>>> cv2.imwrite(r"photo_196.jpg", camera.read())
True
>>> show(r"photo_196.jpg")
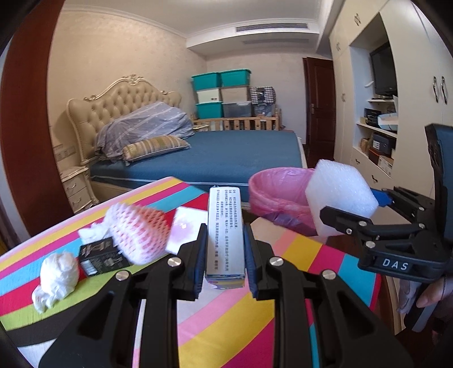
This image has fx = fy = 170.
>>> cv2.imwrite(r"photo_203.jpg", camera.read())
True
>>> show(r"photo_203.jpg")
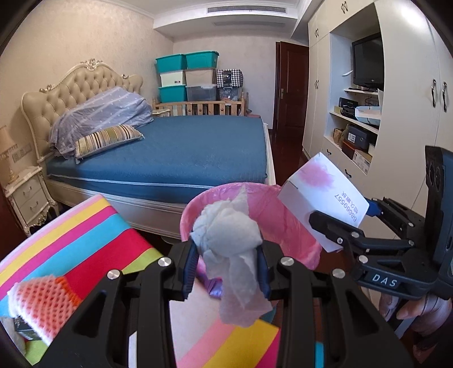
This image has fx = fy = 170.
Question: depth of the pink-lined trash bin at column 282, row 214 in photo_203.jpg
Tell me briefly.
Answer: Somewhere near 14.1 inches.

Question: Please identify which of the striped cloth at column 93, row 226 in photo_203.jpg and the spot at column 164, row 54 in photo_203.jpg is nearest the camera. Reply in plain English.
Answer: Going with the striped cloth at column 93, row 226 in photo_203.jpg.

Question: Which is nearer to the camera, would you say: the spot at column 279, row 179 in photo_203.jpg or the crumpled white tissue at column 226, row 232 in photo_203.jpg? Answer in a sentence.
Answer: The nearer one is the crumpled white tissue at column 226, row 232 in photo_203.jpg.

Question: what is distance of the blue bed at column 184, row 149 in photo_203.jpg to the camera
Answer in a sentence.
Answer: Its depth is about 38.0 inches.

